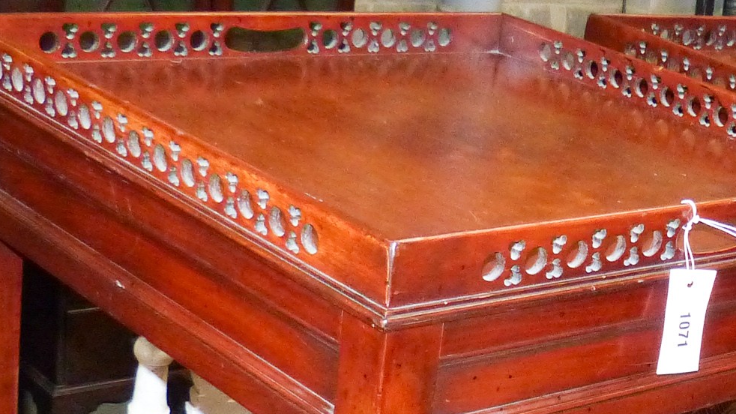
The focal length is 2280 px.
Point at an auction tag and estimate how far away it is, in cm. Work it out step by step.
Position in the image: (685, 319)
Opposite edges: (674, 373), (694, 267)
Span in the image = √((694 − 674)² + (373 − 267)²) = 108 px
True span ≈ 8.5 cm
Depth = focal length × true span / span in the image = 2280 × 8.5 / 108 = 179.4 cm
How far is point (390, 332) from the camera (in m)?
1.605
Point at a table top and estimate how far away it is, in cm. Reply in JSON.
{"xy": [439, 145], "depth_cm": 192.3}
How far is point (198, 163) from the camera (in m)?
1.708
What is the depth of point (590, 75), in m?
2.208
